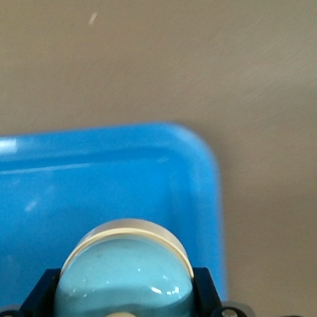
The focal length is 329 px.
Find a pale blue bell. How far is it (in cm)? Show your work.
Location: (129, 280)
Edges: (56, 291), (193, 291)
Apparent span = 193 - 56 = 137 px
True span ~ 5.5 cm
Distance = focal length * true span / apparent span = 329 * 5.5 / 137 = 13.2 cm
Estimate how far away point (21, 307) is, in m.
0.120
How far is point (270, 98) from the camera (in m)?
0.219
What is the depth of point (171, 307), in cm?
12.4
